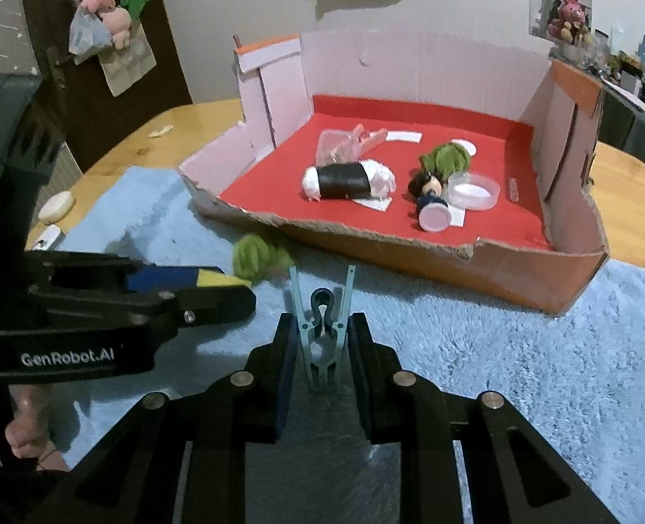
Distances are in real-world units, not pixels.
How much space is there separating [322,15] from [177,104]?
3.211 feet

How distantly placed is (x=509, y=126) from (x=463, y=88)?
0.198 ft

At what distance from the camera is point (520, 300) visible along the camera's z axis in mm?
135

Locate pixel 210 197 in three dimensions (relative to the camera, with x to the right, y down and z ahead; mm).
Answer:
(-70, -40, 172)

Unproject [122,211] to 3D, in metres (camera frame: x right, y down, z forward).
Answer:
(-0.219, -0.053, 0.262)

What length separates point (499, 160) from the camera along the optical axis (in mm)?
227

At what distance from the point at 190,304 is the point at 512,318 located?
0.534 feet

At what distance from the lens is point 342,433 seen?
0.115 meters

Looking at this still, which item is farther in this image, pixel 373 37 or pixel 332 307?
pixel 373 37

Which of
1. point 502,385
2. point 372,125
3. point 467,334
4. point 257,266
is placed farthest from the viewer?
point 372,125

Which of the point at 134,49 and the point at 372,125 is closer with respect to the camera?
the point at 372,125

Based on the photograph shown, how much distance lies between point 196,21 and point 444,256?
1.696 metres

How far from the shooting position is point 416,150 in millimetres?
254

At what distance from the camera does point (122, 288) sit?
0.451 feet

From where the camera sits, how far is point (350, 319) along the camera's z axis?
116 millimetres

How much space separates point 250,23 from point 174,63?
0.558 m

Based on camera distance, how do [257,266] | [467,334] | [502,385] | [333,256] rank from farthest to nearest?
1. [333,256]
2. [257,266]
3. [467,334]
4. [502,385]

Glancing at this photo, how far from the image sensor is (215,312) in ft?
0.412

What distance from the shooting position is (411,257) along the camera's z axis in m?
0.132

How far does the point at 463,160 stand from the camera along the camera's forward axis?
0.655 feet

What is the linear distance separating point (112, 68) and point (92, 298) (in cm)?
149.7

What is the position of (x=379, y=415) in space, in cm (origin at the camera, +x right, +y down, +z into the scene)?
(1.5, 4.2, 7.0)

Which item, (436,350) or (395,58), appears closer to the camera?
(436,350)
